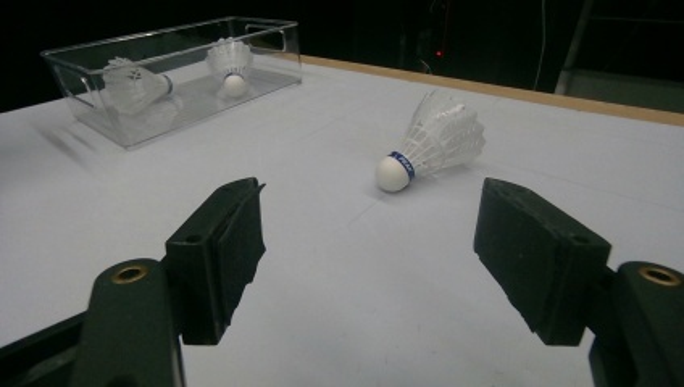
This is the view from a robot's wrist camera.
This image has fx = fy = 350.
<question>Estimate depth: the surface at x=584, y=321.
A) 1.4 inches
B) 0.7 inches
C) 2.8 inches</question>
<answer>C) 2.8 inches</answer>
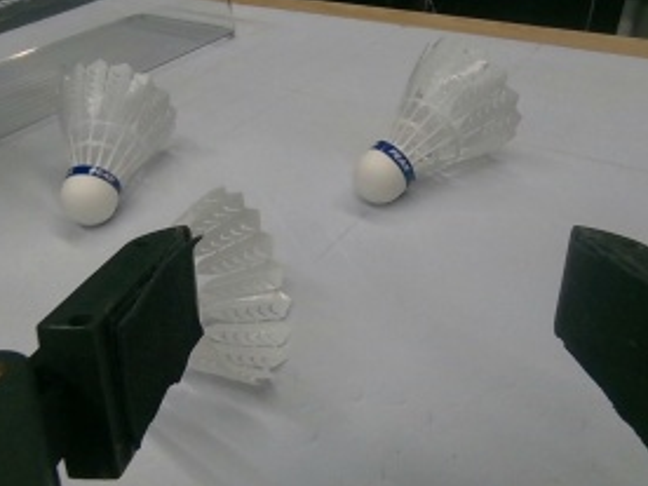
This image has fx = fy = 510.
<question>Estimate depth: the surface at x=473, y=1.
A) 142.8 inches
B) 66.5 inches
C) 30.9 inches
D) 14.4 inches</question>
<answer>B) 66.5 inches</answer>
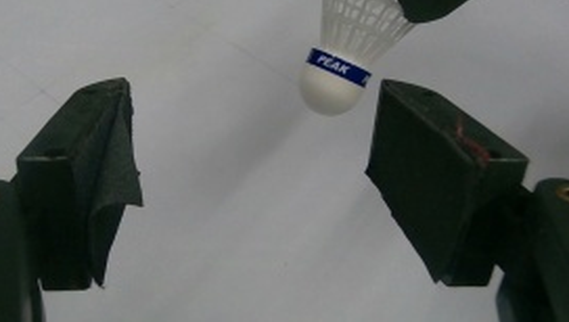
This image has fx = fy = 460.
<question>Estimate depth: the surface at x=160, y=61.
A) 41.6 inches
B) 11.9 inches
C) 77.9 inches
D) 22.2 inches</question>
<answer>B) 11.9 inches</answer>
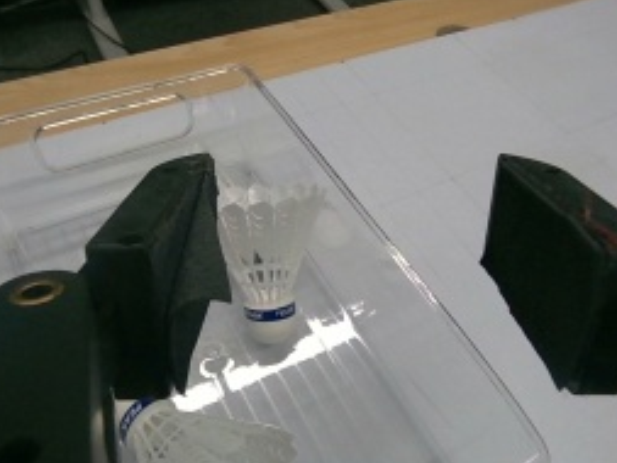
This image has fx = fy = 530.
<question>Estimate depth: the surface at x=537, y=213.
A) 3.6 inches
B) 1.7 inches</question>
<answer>A) 3.6 inches</answer>
